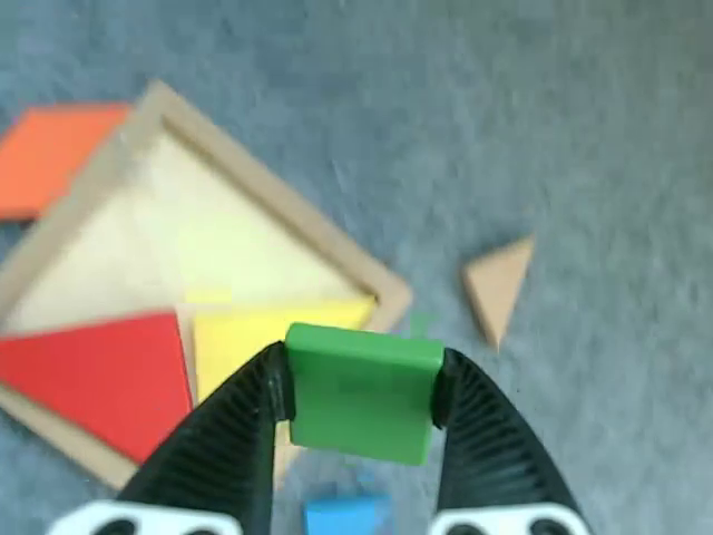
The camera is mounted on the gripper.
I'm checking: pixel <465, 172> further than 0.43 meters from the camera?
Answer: No
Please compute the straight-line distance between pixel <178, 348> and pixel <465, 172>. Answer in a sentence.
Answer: As the crow flies, pixel <178, 348> to pixel <465, 172> is 0.133 meters.
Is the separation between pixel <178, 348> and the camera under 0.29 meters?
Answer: Yes
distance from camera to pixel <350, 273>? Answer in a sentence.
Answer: From the lens, pixel <350, 273> is about 0.195 meters away.
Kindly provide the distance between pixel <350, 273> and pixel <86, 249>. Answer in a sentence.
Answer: The segment joining pixel <350, 273> and pixel <86, 249> has a length of 0.097 meters.
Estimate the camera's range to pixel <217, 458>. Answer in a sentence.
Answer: The picture puts pixel <217, 458> at a depth of 0.086 meters.
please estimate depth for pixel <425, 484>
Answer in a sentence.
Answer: Looking through the camera, pixel <425, 484> is about 0.204 meters away.
